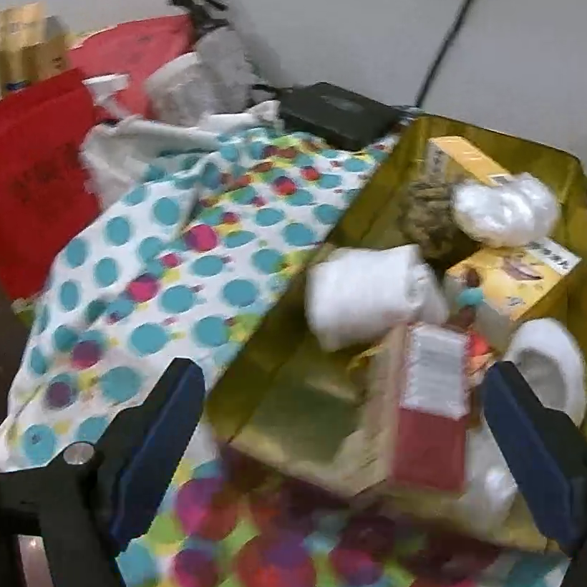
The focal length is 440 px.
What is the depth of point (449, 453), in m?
0.120
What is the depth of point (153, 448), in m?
0.076
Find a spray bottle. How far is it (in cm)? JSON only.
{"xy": [213, 35], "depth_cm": 45.5}
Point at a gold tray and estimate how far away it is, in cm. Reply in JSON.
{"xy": [576, 217], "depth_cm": 30.9}
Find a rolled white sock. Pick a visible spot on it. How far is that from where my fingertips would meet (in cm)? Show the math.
Where the fingertips would meet: pixel (340, 355), depth ≈ 13.1 cm
Rolled white sock: pixel (371, 295), depth ≈ 20.4 cm
Forward = object depth − fingertip depth = 20.4 − 13.1 = 7.3 cm
Right of the fingertips ≈ 1.4 cm
Down from the fingertips ≈ -1.0 cm
Distance = √(forward² + right² + down²) = √(7.3² + 1.4² + (-1.0)²) = 7.5 cm
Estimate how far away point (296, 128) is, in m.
0.440
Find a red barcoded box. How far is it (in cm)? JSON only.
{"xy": [432, 412], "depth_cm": 12.8}
